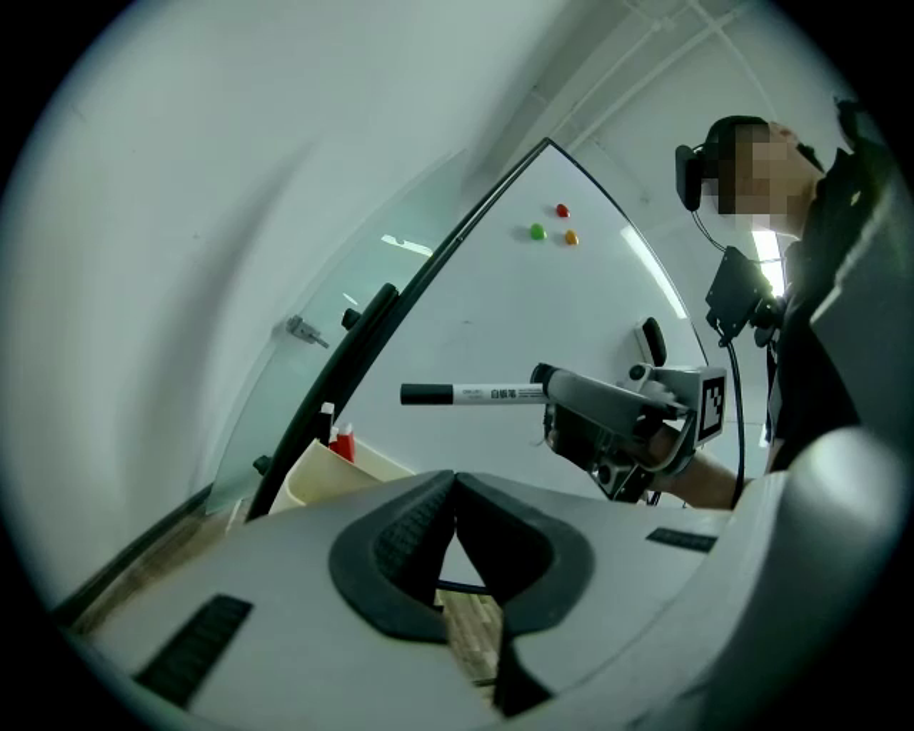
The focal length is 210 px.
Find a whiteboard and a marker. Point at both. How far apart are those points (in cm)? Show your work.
Whiteboard: pixel (511, 303), depth ≈ 28.3 cm
Marker: pixel (414, 394), depth ≈ 14.2 cm
Gap across the image ≈ 14.7 cm
Depth gap = 28.3 - 14.2 = 14.1 cm
Total distance = √(gap across the image² + depth gap²) = √(14.7² + 14.1²) = 20.4 cm
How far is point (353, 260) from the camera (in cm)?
85.9
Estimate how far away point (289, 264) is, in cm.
53.6
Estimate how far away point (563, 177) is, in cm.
34.2
